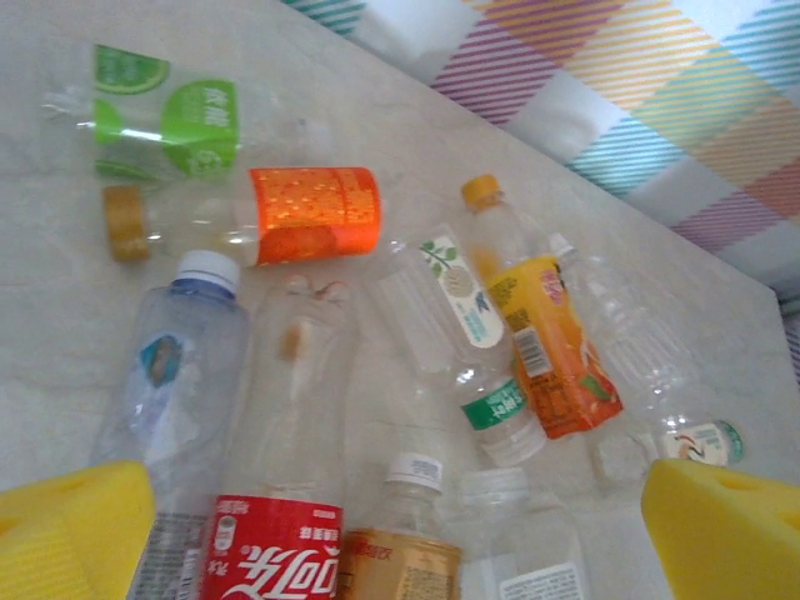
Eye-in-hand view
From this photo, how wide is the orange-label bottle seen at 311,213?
about 7.4 cm
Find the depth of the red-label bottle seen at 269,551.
about 20.4 cm
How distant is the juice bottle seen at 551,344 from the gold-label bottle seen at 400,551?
about 17.7 cm
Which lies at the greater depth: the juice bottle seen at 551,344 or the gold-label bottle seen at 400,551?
the juice bottle
